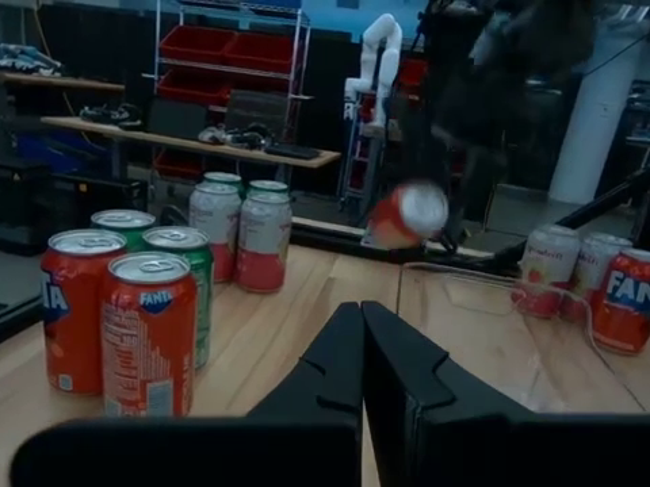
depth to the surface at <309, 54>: 144.1 inches
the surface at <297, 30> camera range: 140.4 inches
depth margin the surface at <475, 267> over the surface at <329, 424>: 27.7 inches
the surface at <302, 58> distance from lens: 142.6 inches
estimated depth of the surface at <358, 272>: 27.3 inches
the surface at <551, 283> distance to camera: 23.7 inches
